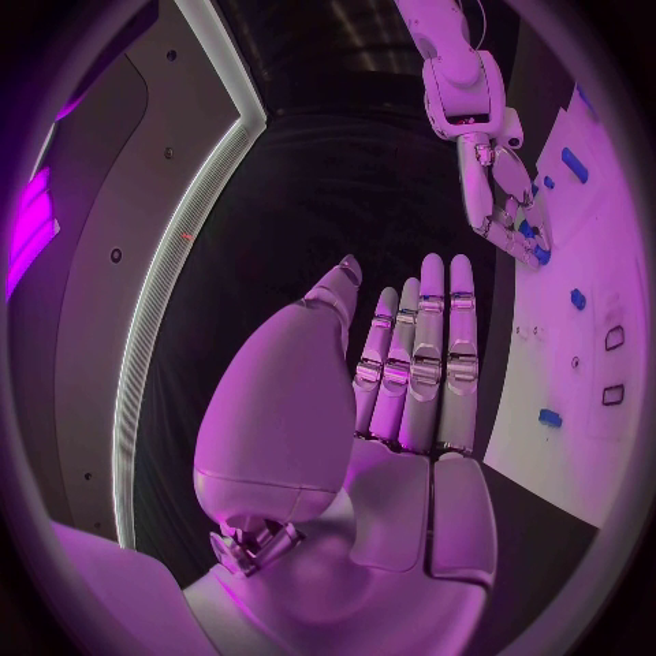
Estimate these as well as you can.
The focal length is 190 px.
[request] Where along the depth axis is pixel (488, 298), counting from the camera? (Unit: inches)
[reply] 20.3
[request] What's the depth to pixel (269, 131)? (Unit: inches)
[reply] 43.4
[request] What depth would a depth sensor at the camera report for pixel (291, 129)? (Unit: inches)
[reply] 40.2
[request] How far away does pixel (413, 217) sit from the point where this was shot? (Unit: inches)
[reply] 25.6
